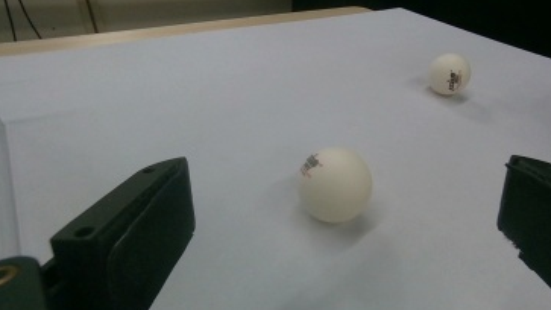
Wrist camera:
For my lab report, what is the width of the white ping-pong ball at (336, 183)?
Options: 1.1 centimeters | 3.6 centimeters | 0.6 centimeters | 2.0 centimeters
3.6 centimeters
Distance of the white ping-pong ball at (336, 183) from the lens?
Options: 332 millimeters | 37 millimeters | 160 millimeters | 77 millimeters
160 millimeters
